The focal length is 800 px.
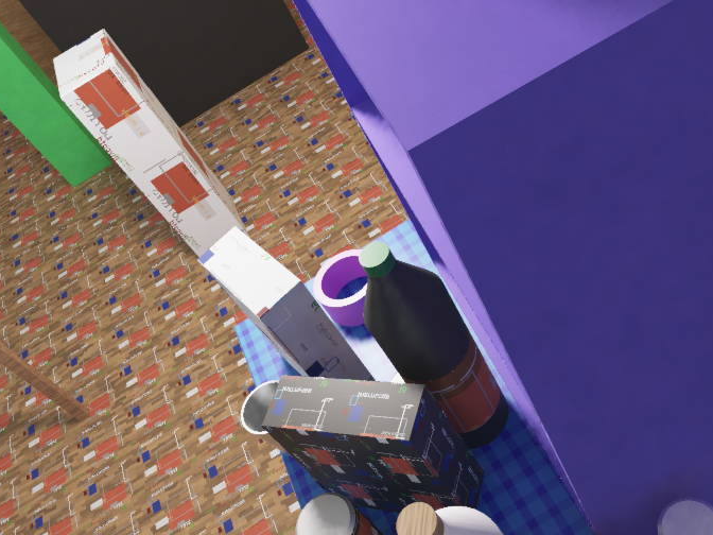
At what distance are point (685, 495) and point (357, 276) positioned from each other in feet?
1.891

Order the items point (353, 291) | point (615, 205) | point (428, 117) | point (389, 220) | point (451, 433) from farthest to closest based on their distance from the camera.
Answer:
1. point (389, 220)
2. point (353, 291)
3. point (451, 433)
4. point (615, 205)
5. point (428, 117)

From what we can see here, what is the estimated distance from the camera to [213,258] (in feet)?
3.194

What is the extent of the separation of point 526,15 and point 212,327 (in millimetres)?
2327

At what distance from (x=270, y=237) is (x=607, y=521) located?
2198mm

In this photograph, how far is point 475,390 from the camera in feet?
2.789

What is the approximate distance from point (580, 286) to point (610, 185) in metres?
0.073

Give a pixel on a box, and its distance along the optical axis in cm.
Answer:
(281,309), 89.0 cm

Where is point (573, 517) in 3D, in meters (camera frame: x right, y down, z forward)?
(0.226, 0.261, 0.825)

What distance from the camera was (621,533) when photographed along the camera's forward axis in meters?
0.722

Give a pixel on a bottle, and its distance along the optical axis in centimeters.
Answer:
[431,343], 77.2 centimeters

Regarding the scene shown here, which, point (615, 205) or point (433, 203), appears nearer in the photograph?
point (433, 203)

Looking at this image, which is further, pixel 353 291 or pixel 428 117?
pixel 353 291

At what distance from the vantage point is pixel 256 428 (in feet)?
3.259

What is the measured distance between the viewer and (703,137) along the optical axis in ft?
1.398

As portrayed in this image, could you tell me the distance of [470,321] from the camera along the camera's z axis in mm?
1017

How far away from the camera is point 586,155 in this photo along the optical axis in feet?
1.339

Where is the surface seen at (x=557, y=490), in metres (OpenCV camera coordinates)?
(0.216, 0.240, 0.849)

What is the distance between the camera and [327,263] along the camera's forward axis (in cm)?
114.2
